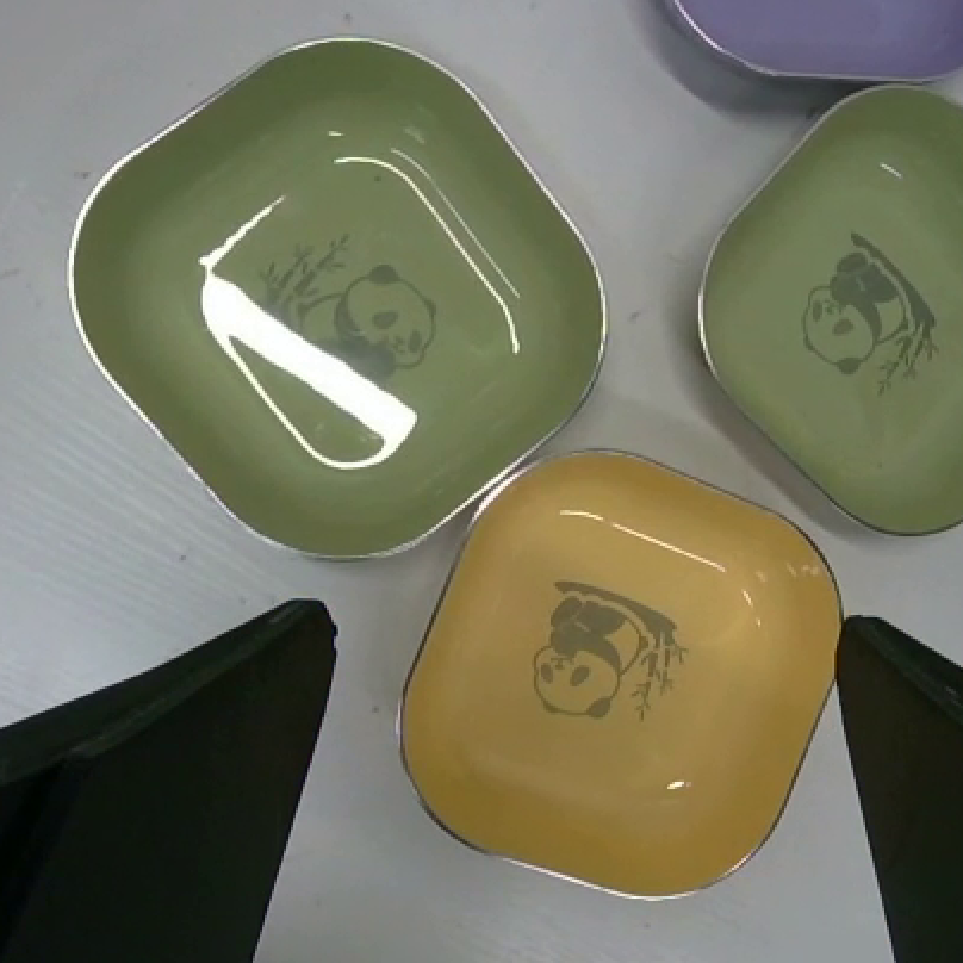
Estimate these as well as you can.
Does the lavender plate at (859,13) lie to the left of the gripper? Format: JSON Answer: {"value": false}
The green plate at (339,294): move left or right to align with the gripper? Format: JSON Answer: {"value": "right"}
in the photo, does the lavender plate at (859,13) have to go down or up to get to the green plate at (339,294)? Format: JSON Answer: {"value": "down"}
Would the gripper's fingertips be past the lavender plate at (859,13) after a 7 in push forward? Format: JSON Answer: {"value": false}
